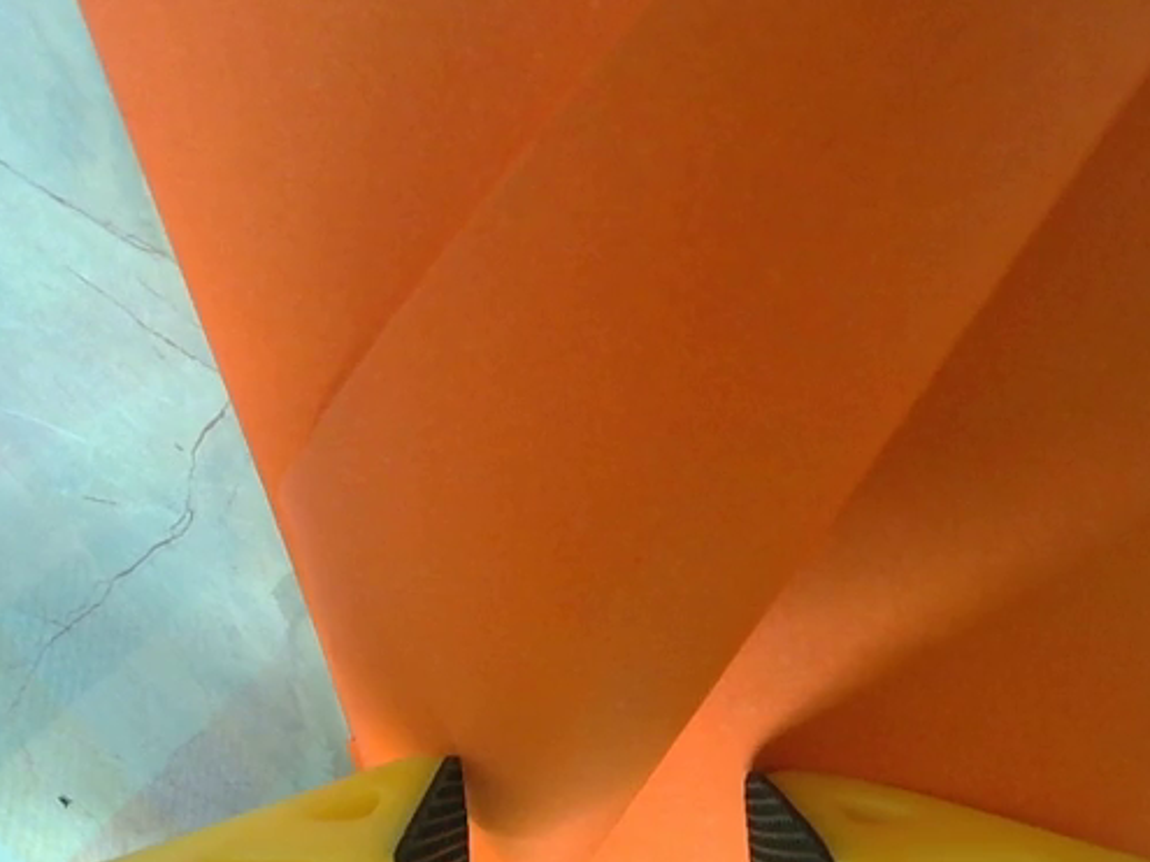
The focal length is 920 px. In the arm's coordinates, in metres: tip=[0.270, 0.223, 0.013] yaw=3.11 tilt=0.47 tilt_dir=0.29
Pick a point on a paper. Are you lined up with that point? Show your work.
Paper: pixel (658, 363)
Going straight down, the gripper lands at: (614, 802)
Offset right in the image ≈ 0.002 m
Offset up in the image ≈ 0.051 m
Image right, in the arm's axes = (cos(yaw), sin(yaw)) = (cos(3.11), sin(3.11)) = (-1.000, 0.032)
Image up, in the arm's axes = (-sin(yaw), cos(yaw)) = (-0.032, -1.000)
Move = offset right × image right + offset up × image up = 0.002 × (-1.000, 0.032) + 0.051 × (-0.032, -1.000) = (-0.004, -0.051) m
Target = tip + move = (0.270, 0.223) + (-0.004, -0.051) = (0.266, 0.172) m
Distance to move = √((-0.004)² + (-0.051)²) = 0.051 m
Lined up (within 0.02 m)? 0.051 ≥ 0.02, so no
